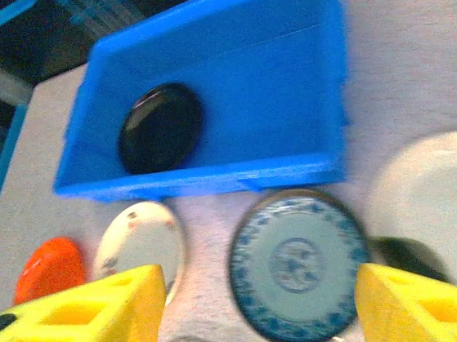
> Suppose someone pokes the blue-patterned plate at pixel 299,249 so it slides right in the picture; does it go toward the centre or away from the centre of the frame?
away from the centre
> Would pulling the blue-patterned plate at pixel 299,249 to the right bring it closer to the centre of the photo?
no
